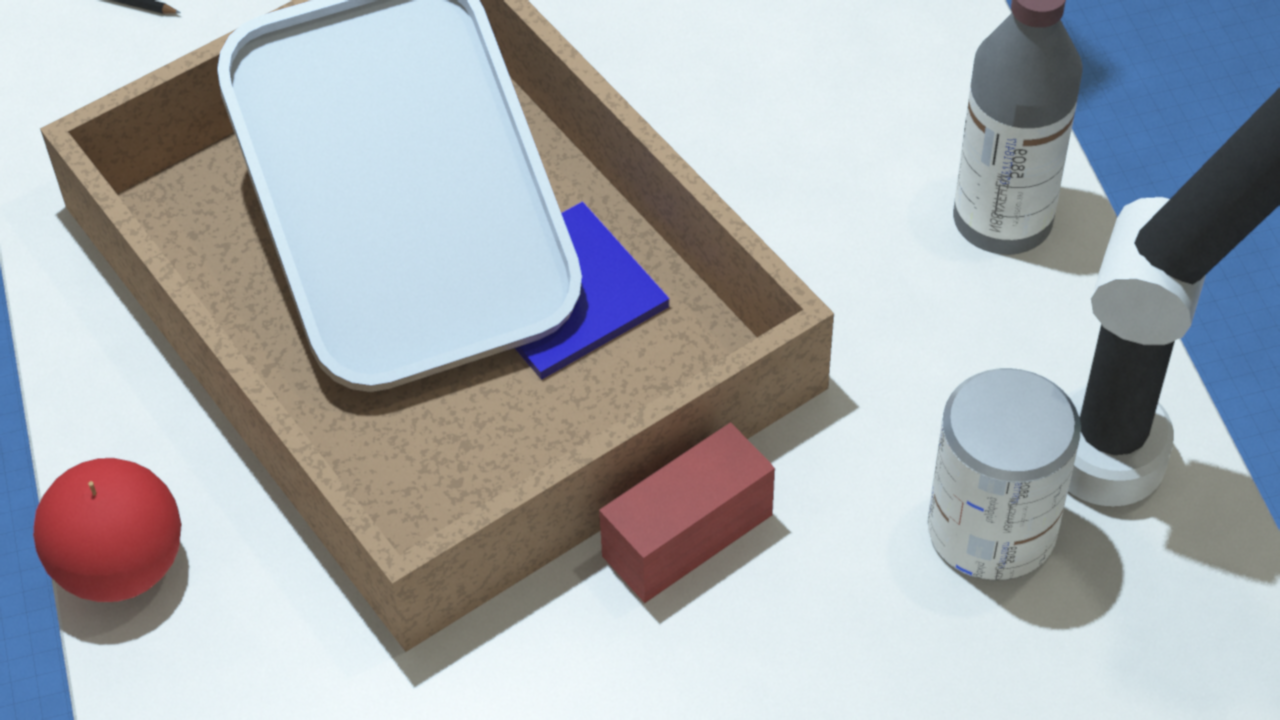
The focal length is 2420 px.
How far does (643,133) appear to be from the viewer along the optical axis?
1465 millimetres

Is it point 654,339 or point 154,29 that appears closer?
point 654,339

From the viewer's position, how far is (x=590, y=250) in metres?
1.493

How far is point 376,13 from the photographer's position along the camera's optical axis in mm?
1489

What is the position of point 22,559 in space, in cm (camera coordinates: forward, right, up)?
(223.0, -56.9, -18.4)

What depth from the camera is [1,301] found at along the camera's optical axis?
2.406 m

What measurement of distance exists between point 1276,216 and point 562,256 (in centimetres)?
120.2

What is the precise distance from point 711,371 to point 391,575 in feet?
0.711

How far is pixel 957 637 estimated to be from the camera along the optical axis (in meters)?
1.343

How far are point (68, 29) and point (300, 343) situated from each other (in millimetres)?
321

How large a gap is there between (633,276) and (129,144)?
0.329 metres

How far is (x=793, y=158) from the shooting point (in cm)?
154.9

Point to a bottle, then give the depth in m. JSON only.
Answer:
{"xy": [1017, 130], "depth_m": 1.407}

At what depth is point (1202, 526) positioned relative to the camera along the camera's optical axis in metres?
1.382

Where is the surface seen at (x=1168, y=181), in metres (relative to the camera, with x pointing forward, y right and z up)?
(2.471, 0.540, 0.182)

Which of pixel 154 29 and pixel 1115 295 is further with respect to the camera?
pixel 154 29

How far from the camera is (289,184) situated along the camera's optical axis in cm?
145.4

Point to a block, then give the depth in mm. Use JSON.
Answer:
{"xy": [687, 512], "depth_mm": 1335}

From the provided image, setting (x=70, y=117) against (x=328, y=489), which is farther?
(x=70, y=117)
